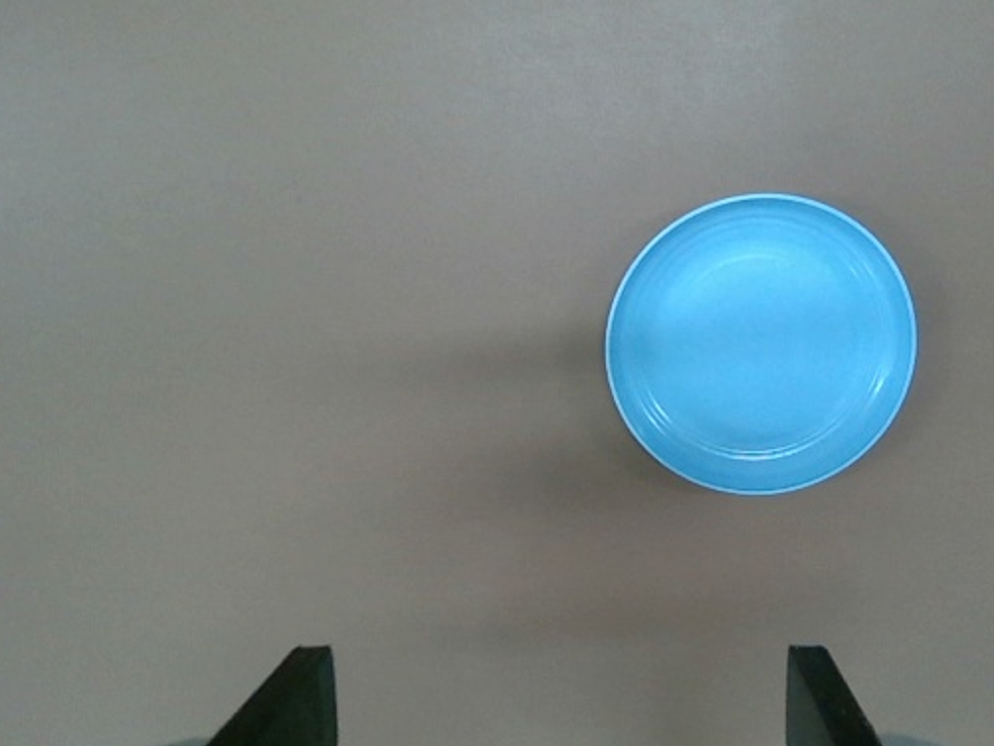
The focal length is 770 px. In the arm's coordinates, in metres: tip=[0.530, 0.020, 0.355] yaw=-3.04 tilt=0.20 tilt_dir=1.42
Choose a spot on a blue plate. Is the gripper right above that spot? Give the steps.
Blue plate: at (759, 339)
Going straight down, the gripper lands at: (622, 319)
Error right in the image: about 0.090 m
Error up in the image: about -0.016 m
Image right, in the arm's axes = (cos(yaw), sin(yaw)) = (cos(-3.04), sin(-3.04)) = (-0.995, -0.101)
Image up, in the arm's axes = (-sin(yaw), cos(yaw)) = (0.101, -0.995)
Move = error right * image right + error up * image up = 0.090 * (-0.995, -0.101) + (-0.016) * (0.101, -0.995) = (-0.091, 0.007) m
New position = tip + move = (0.530, 0.020) + (-0.091, 0.007) = (0.439, 0.027) m
Distance to move = sqrt((-0.091)^2 + 0.007^2) = 0.091 m
Lined up (within 0.02 m)? 0.091 >= 0.02, so no
